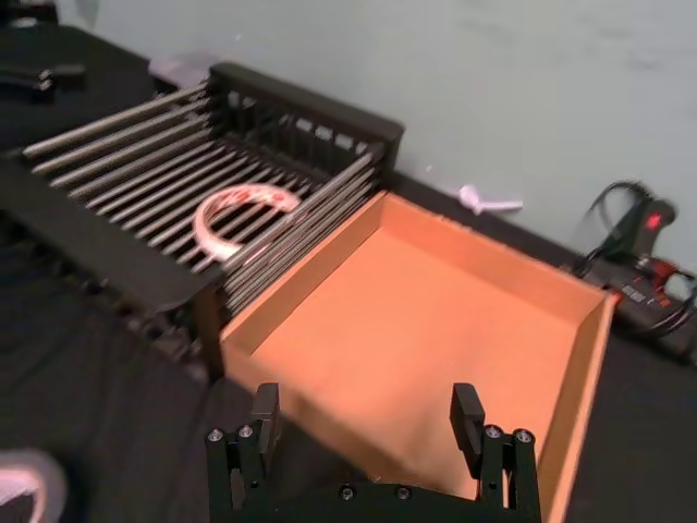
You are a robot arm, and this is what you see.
**Point (83, 374) is less than 4.5 in from camera, true?**
no

**Ranking point (172, 290) and point (307, 434) by distance from the camera, which comes out farther?**
point (307, 434)

**4 in — is point (493, 438) closer than that to the camera?**
no

**is point (304, 226) nearer to camera compared to point (415, 280)**
yes

**Depth of point (297, 300) from the viewer, in inches?**
12.6 in

**I'm wondering how far point (172, 290) is from point (307, 434). Answer in inches.**
4.6 in

